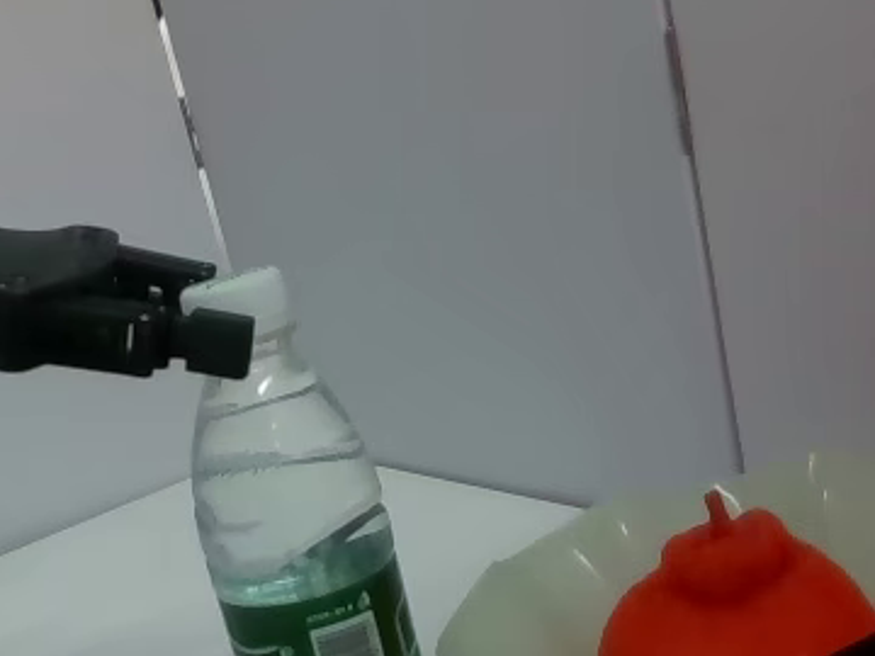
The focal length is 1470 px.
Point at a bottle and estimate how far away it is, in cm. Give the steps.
Position in the image: (285, 484)
Edge pixels: (213, 577), (389, 531)
Size in pixels = √((389 - 213)² + (577 - 531)²) = 182 px
True size ≈ 5.8 cm
Depth = focal length × true size / size in pixels = 1470 × 5.8 / 182 = 46.8 cm
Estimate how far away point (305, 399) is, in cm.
45.3
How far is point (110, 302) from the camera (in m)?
0.436
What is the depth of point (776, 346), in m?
0.573
